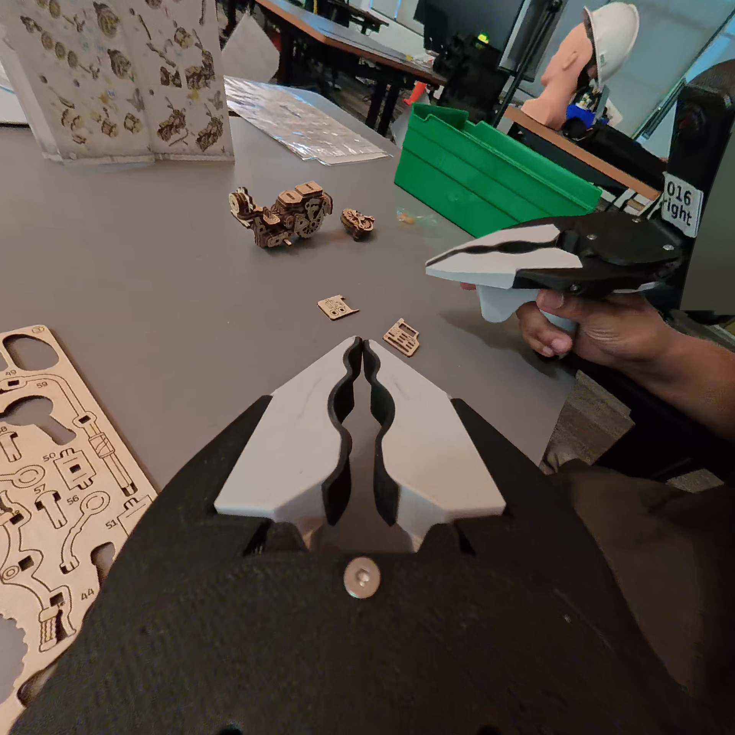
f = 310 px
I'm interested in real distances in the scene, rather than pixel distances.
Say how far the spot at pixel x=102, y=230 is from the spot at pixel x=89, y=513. Approximately 21.2 centimetres.
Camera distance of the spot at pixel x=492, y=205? Approximately 43.6 centimetres.
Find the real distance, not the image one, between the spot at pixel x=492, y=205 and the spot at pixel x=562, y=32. Approximately 645.7 centimetres.
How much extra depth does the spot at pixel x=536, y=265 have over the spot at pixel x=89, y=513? Approximately 7.9 centimetres.
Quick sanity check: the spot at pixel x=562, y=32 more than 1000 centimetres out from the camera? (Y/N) N.
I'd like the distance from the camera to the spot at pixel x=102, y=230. Approximately 23.3 centimetres.
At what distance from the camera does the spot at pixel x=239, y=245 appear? Approximately 27.6 centimetres.
